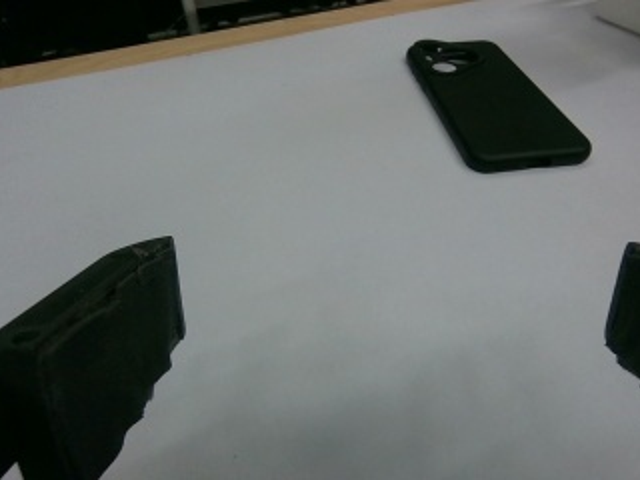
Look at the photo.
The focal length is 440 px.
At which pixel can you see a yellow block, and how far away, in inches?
I don't see a yellow block.

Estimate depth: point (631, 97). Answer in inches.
About 11.8 inches

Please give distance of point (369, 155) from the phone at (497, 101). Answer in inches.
About 3.9 inches

